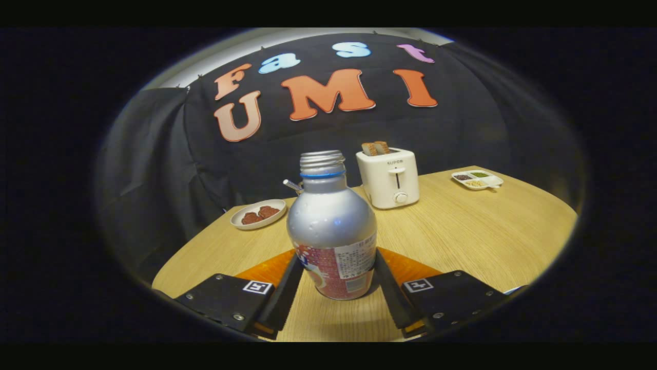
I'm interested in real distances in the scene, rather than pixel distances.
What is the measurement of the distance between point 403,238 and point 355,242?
228mm

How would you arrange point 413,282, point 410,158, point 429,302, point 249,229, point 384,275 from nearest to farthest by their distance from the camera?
point 429,302
point 413,282
point 384,275
point 410,158
point 249,229

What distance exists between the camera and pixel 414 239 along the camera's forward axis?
27.0cm

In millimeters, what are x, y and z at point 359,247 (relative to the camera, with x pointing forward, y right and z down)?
(101, 17, 41)

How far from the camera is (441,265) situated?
0.613 ft

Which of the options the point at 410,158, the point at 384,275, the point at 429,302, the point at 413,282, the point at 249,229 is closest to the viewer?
the point at 429,302

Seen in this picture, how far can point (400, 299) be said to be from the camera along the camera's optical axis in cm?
6.3

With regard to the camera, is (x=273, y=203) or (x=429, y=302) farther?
(x=273, y=203)

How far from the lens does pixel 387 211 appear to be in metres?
0.398

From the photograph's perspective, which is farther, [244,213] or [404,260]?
[244,213]

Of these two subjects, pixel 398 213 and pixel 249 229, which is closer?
pixel 398 213

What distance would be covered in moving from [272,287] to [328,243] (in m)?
0.044

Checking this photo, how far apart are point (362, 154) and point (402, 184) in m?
0.154

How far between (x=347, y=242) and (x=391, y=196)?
30.5 centimetres

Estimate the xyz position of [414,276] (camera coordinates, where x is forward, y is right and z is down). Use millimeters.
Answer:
(83, 51, 60)

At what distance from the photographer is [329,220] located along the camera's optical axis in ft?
0.311

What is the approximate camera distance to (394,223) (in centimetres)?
33.8

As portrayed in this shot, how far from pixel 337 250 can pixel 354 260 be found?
1.7cm

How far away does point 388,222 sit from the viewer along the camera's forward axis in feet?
1.143

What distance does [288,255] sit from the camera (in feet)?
0.414

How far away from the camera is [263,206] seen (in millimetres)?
669

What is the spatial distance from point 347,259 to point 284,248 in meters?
0.329

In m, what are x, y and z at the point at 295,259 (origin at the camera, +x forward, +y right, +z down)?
(0.118, -0.029, 0.060)
